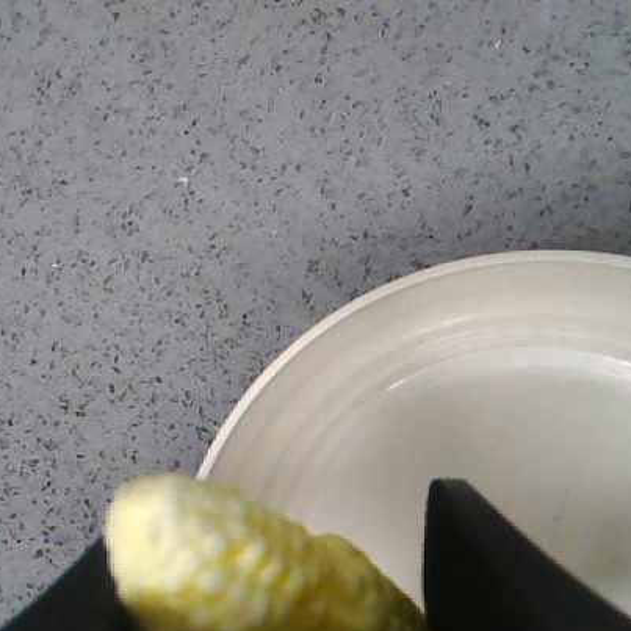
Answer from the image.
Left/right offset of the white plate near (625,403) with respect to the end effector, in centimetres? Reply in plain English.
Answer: 8.9 cm to the right.
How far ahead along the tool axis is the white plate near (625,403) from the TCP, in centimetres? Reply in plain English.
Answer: Something like 8.7 cm.
